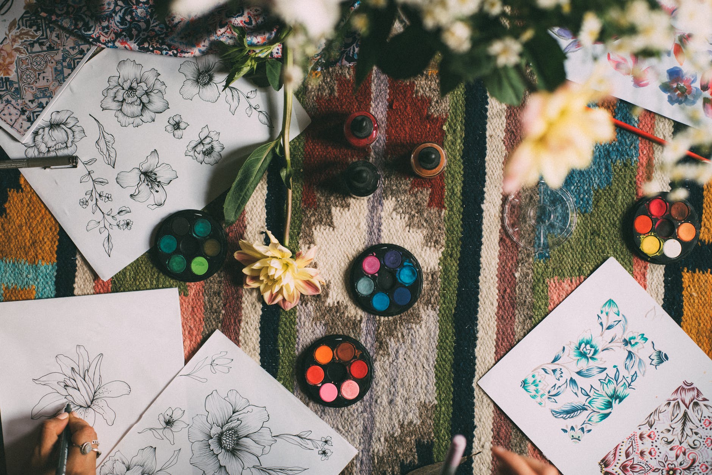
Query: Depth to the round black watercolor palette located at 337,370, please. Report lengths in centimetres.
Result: about 63.8 cm
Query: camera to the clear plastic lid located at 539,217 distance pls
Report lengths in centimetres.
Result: about 65.4 cm
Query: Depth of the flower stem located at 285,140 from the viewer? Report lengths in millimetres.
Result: about 602 mm
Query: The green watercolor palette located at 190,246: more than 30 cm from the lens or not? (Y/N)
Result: Y
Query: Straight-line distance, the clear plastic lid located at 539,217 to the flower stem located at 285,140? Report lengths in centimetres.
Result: about 29.8 cm
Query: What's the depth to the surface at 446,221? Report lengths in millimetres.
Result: about 650 mm
